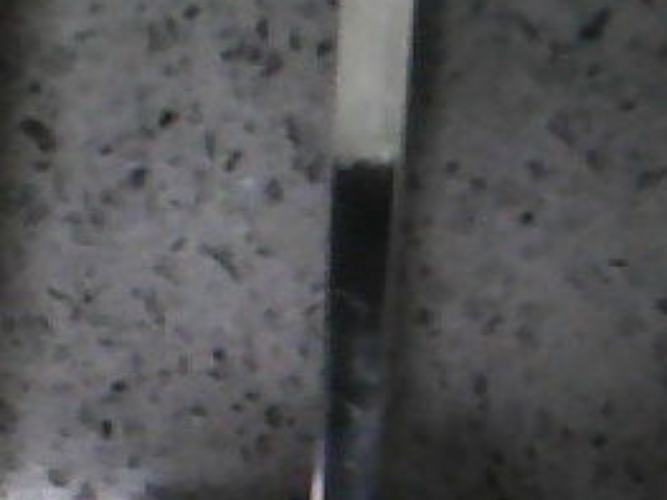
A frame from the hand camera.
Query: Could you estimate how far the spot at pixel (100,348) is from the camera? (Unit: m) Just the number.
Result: 0.136
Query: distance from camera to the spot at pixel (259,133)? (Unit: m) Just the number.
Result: 0.136
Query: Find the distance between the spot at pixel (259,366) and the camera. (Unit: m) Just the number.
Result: 0.135
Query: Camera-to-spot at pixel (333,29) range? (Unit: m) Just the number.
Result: 0.136
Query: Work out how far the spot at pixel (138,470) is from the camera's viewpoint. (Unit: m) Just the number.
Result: 0.135
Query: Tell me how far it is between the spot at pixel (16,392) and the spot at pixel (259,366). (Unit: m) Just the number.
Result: 0.027
